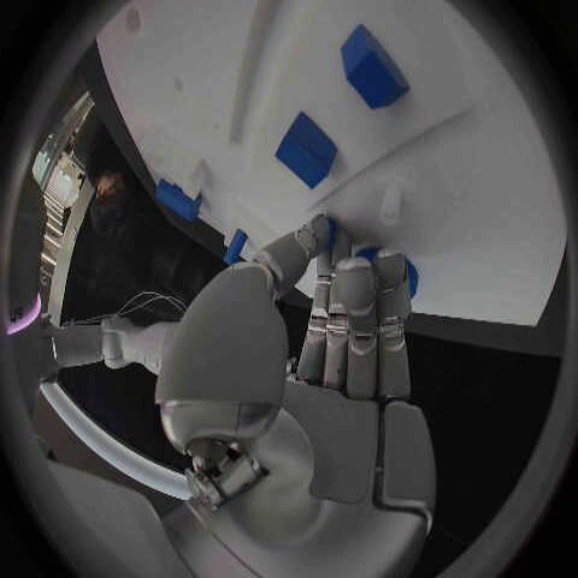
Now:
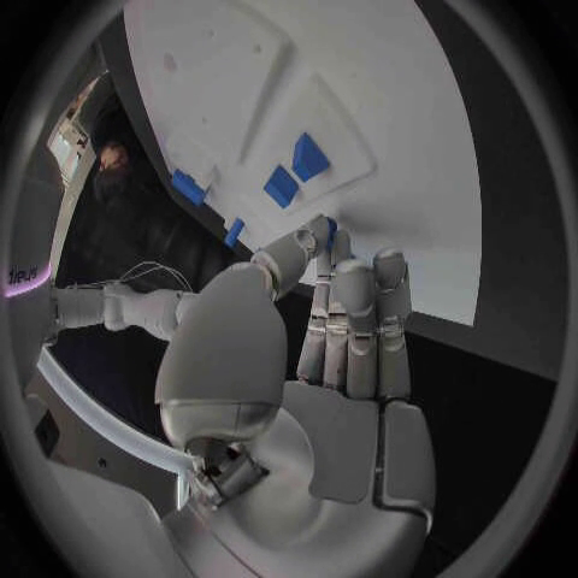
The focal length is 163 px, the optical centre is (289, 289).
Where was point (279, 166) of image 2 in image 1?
[302, 115]
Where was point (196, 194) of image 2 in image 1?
[187, 206]
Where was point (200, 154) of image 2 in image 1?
[183, 148]
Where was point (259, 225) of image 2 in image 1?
[267, 235]
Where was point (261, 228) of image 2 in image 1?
[270, 237]
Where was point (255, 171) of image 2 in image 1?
[259, 147]
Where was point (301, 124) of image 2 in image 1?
[347, 20]
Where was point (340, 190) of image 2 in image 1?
[404, 149]
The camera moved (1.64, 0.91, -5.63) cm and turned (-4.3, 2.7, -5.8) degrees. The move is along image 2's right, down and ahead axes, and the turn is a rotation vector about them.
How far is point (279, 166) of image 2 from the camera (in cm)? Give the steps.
Same point in image 1: (302, 115)
Lens distortion: too large to triangulate
Depth by eye ≈ 10.8 cm
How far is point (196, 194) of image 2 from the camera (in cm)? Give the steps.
Same point in image 1: (187, 206)
Lens distortion: too large to triangulate
Depth by eye ≈ 21.9 cm
